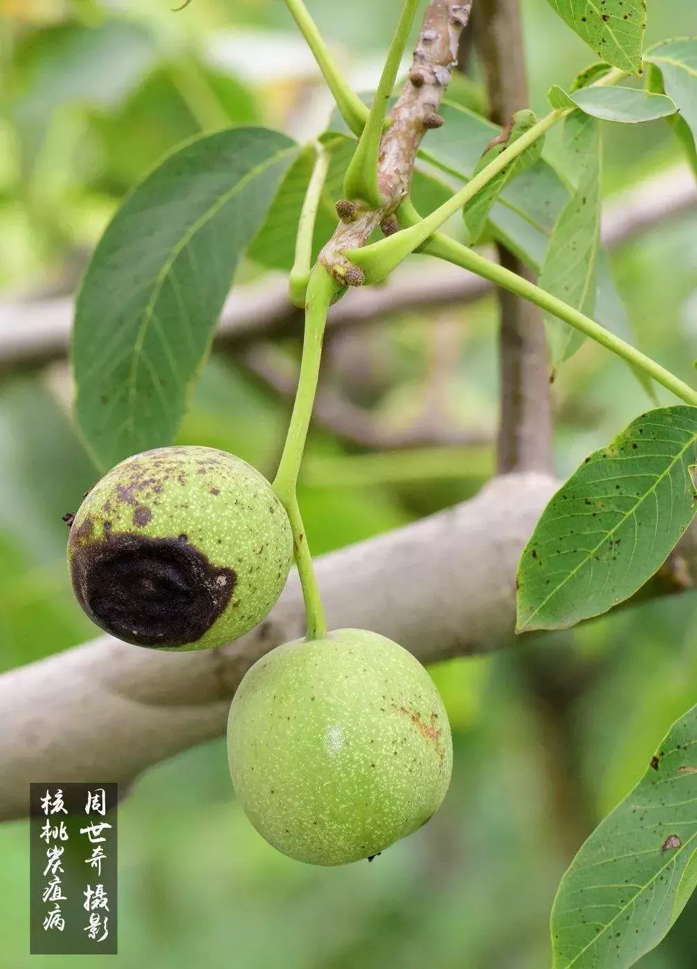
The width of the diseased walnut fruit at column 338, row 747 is 2 inches.
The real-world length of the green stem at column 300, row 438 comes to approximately 3 inches.
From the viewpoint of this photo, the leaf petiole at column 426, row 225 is 12 inches away.
